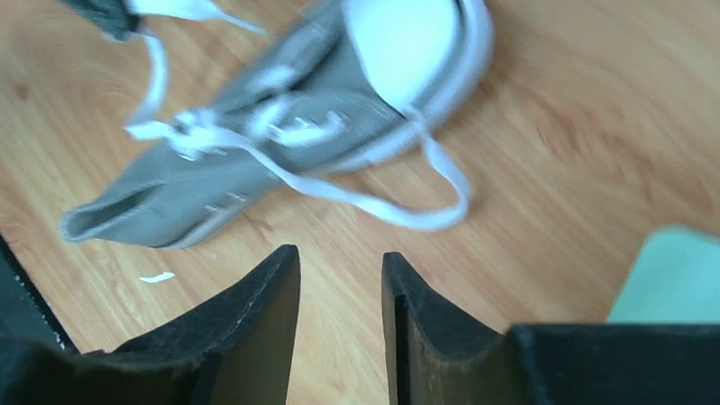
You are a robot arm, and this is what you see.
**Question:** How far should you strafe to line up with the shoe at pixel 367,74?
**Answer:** I'd say 1.0 cm right.

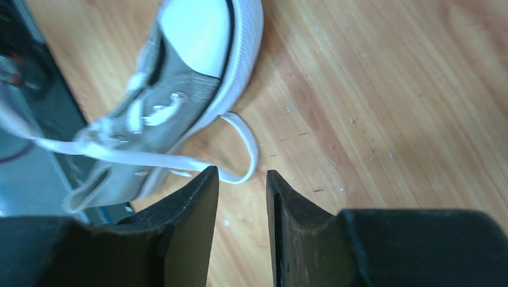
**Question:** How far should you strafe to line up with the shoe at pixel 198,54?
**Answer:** I'd say 2.7 cm left.

